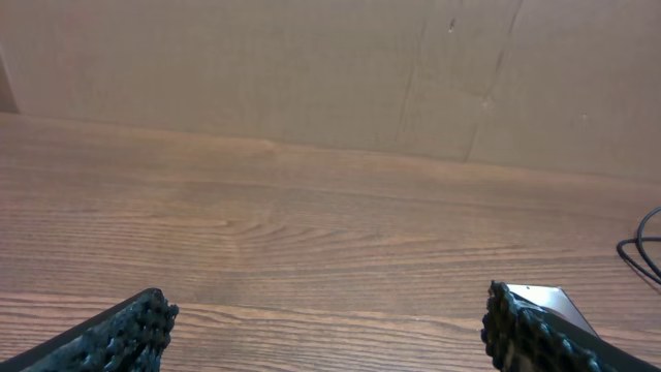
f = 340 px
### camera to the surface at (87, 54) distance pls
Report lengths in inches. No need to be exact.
Approximately 21 inches.

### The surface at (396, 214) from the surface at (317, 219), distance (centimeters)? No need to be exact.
I'd say 11 centimeters.

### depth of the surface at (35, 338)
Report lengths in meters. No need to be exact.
Roughly 0.25 meters.

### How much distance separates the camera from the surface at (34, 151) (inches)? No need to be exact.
Its depth is about 19 inches.

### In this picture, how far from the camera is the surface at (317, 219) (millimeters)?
Close to 420 millimeters.

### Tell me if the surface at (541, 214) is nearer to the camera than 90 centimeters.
Yes

